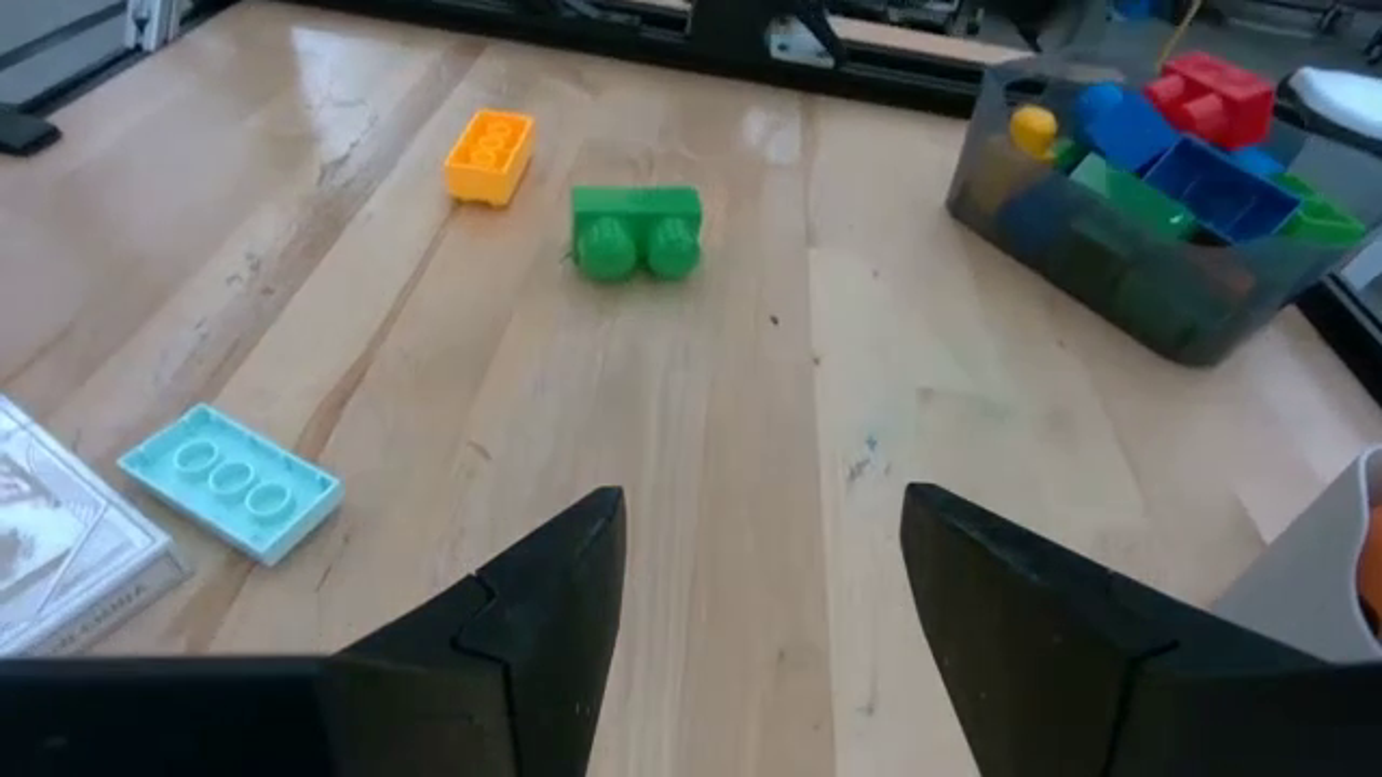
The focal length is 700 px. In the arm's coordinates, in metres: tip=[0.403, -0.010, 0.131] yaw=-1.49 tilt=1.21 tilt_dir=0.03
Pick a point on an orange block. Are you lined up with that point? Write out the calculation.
Orange block: at (491, 152)
Spot straight below the gripper: below the image
Offset right in the image ≈ -0.111 m
Offset up in the image ≈ 0.293 m
Image right, in the arm's axes = (cos(yaw), sin(yaw)) = (cos(-1.49), sin(-1.49)) = (0.081, -0.997)
Image up, in the arm's axes = (-sin(yaw), cos(yaw)) = (0.997, 0.081)
Move = offset right × image right + offset up × image up = -0.111 × (0.081, -0.997) + 0.293 × (0.997, 0.081) = (0.283, 0.134) m
Goal = tip + move = (0.403, -0.010) + (0.283, 0.134) = (0.686, 0.124) m
Length of the move = √(0.283² + 0.134²) = 0.313 m
Lined up (within 0.02 m)? 0.313 ≥ 0.02, so no
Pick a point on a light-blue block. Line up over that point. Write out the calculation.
Light-blue block: at (247, 488)
Spot straight below the gripper: below the image
Offset right in the image ≈ -0.144 m
Offset up in the image ≈ 0.079 m
Image right, in the arm's axes = (cos(yaw), sin(yaw)) = (cos(-1.49), sin(-1.49)) = (0.081, -0.997)
Image up, in the arm's axes = (-sin(yaw), cos(yaw)) = (0.997, 0.081)
Move = offset right × image right + offset up × image up = -0.144 × (0.081, -0.997) + 0.079 × (0.997, 0.081) = (0.067, 0.150) m
Goal = tip + move = (0.403, -0.010) + (0.067, 0.150) = (0.470, 0.140) m
Length of the move = √(0.067² + 0.150²) = 0.164 m
Lined up before moving (within 0.02 m)? 0.164 ≥ 0.02, so no
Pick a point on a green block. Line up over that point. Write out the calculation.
Green block: at (635, 223)
Spot straight below the gripper: below the image
Offset right in the image ≈ -0.030 m
Offset up in the image ≈ 0.234 m
Image right, in the arm's axes = (cos(yaw), sin(yaw)) = (cos(-1.49), sin(-1.49)) = (0.081, -0.997)
Image up, in the arm's axes = (-sin(yaw), cos(yaw)) = (0.997, 0.081)
Move = offset right × image right + offset up × image up = -0.030 × (0.081, -0.997) + 0.234 × (0.997, 0.081) = (0.231, 0.049) m
Goal = tip + move = (0.403, -0.010) + (0.231, 0.049) = (0.634, 0.039) m
Length of the move = √(0.231² + 0.049²) = 0.236 m
Lined up before moving (within 0.02 m)? 0.236 ≥ 0.02, so no
